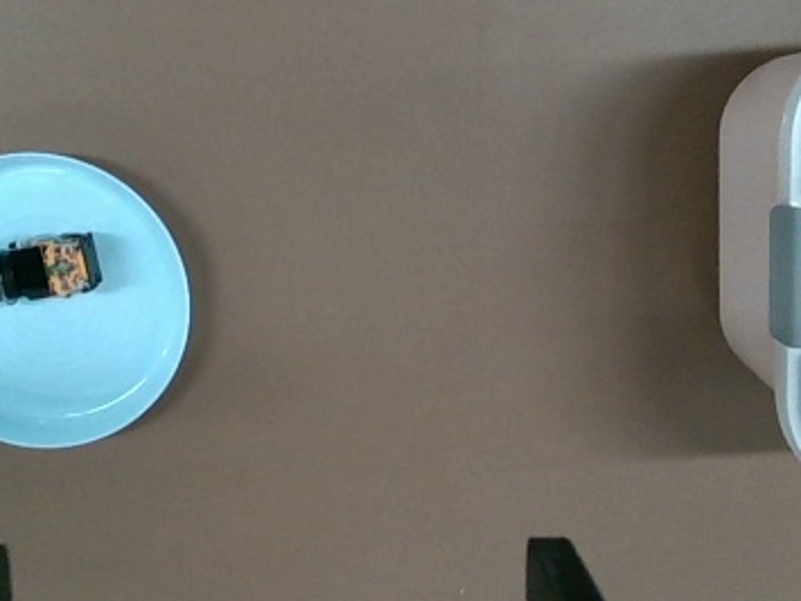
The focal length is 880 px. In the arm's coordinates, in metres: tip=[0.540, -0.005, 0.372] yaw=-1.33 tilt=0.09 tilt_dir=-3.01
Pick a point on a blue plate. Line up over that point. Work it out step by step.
Blue plate: at (55, 371)
Going straight down, the gripper lands at: (319, 220)
Gap right in the picture: about -0.170 m
Gap up in the picture: about -0.094 m
Picture right, in the arm's axes = (cos(yaw), sin(yaw)) = (cos(-1.33), sin(-1.33)) = (0.238, -0.971)
Picture up, in the arm's axes = (-sin(yaw), cos(yaw)) = (0.971, 0.238)
Move = gap right * picture right + gap up * picture up = -0.170 * (0.238, -0.971) + (-0.094) * (0.971, 0.238) = (-0.132, 0.143) m
Goal = tip + move = (0.540, -0.005) + (-0.132, 0.143) = (0.408, 0.138) m
Length of the move = sqrt((-0.132)^2 + 0.143^2) = 0.195 m
Lined up already (within 0.02 m)? 0.195 >= 0.02, so no
